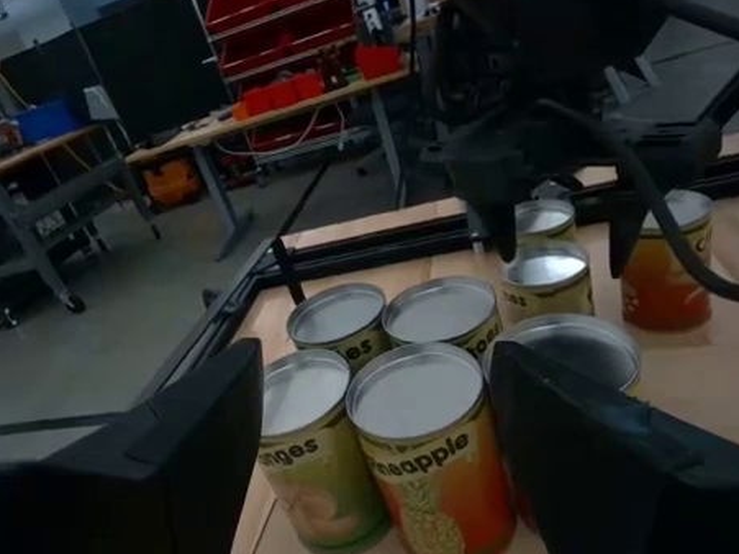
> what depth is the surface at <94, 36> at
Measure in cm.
About 357.0 centimeters
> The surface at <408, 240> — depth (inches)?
About 28.2 inches
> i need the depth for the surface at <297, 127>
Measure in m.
About 3.579 meters
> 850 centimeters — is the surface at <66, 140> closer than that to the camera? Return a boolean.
True
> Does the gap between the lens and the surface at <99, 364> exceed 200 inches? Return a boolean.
False
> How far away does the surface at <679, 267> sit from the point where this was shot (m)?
About 0.413 meters
